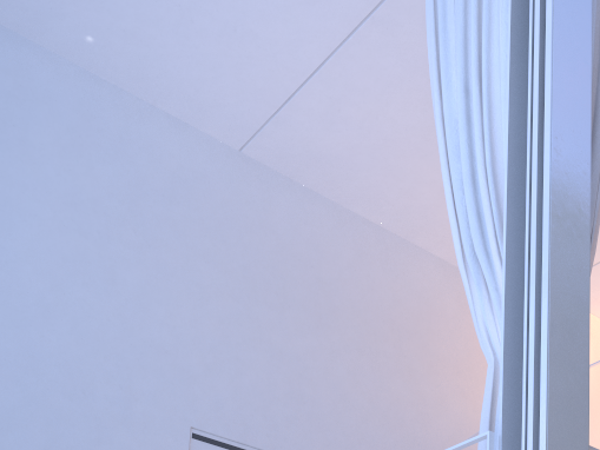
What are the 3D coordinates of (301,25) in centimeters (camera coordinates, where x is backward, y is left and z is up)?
(-413, -2, 64)

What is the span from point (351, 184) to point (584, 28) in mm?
1967

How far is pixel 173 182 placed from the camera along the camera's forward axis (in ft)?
14.6

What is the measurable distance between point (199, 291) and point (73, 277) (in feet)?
1.71

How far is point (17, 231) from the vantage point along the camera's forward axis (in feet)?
12.9

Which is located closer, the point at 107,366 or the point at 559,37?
the point at 559,37

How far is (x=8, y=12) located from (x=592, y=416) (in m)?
3.09

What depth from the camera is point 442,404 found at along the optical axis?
15.7 feet

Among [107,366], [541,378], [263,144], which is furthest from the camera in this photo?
[263,144]

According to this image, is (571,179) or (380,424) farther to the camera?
(380,424)

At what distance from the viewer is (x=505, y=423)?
2.40 m

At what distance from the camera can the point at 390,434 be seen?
178 inches

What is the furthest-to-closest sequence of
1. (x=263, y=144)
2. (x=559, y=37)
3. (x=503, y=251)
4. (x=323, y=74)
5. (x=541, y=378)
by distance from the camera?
1. (x=263, y=144)
2. (x=323, y=74)
3. (x=559, y=37)
4. (x=503, y=251)
5. (x=541, y=378)

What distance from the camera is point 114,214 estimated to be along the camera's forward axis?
420cm

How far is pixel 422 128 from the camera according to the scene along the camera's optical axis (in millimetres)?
4481

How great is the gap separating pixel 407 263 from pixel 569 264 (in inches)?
98.7

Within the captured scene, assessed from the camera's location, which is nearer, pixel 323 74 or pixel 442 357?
pixel 323 74

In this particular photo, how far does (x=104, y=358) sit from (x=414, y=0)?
64.6 inches

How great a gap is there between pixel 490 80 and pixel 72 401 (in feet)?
5.82

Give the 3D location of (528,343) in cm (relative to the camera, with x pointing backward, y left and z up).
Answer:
(-244, -55, -25)

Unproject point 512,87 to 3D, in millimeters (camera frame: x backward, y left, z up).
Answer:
(-2920, -560, 337)

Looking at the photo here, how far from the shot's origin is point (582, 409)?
92.7 inches

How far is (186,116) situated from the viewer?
4.57 m
